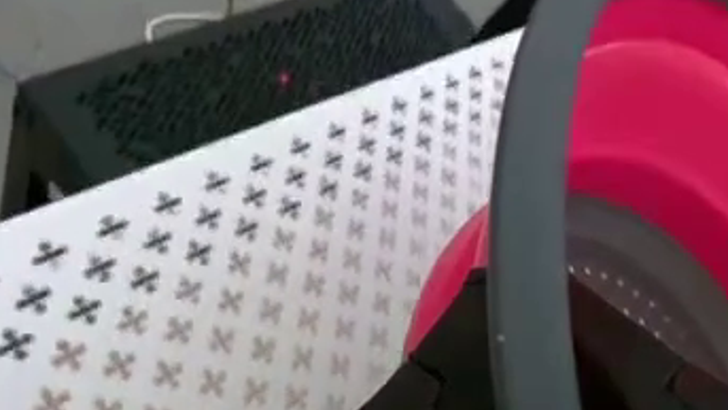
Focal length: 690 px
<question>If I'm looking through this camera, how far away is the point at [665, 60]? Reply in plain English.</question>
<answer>As far as I can tell, the point at [665, 60] is 6.0 in from the camera.</answer>
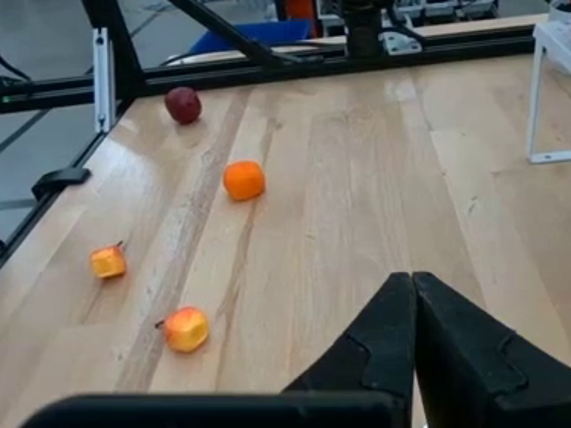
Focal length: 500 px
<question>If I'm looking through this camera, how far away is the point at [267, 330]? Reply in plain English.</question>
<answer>As far as I can tell, the point at [267, 330] is 14.3 in from the camera.</answer>
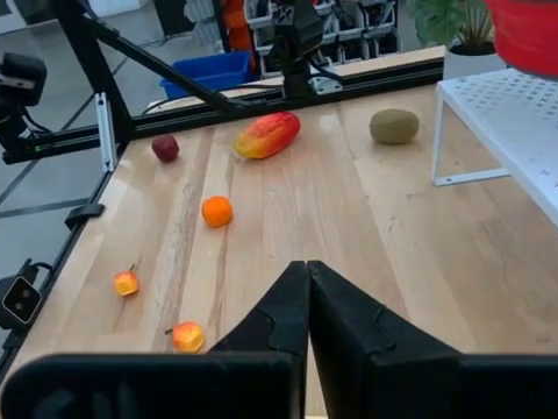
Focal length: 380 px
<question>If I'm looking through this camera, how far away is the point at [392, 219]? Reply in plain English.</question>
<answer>As far as I can tell, the point at [392, 219] is 18.2 in from the camera.</answer>
